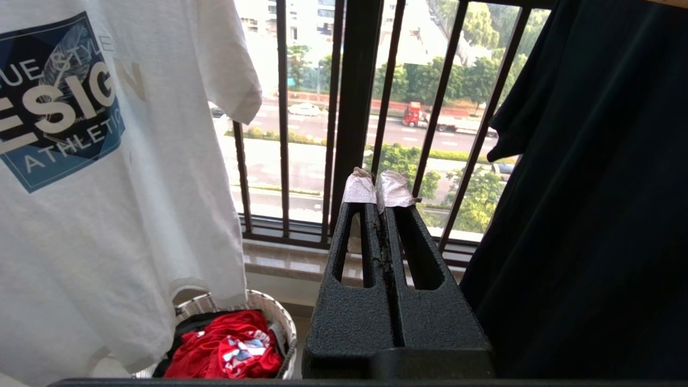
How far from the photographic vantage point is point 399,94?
0.821 meters

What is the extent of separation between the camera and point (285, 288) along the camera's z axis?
1.226 metres

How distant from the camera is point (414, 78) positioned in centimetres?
78.7

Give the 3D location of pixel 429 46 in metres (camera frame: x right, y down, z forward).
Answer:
(0.175, -0.312, 0.732)

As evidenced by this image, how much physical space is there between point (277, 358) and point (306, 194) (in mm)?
503

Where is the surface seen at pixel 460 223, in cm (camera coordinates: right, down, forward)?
(35.5, 9.1, 108.2)

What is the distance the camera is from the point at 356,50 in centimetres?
75.3

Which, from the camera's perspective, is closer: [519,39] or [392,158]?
[519,39]

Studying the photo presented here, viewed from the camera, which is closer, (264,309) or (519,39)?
(519,39)

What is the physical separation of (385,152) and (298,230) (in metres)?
0.455

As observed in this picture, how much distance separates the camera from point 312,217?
1230mm

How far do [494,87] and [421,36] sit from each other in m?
0.196

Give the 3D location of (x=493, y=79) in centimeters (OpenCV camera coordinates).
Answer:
(32.3, -25.1, 75.8)

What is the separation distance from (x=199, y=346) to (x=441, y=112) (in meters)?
0.768

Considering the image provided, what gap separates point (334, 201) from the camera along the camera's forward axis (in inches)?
43.26

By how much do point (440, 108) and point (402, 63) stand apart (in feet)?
0.464

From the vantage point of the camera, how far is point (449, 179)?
0.971m

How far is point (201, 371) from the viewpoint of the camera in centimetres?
73.4

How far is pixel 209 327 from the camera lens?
32.26 inches

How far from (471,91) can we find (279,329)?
78.0 centimetres
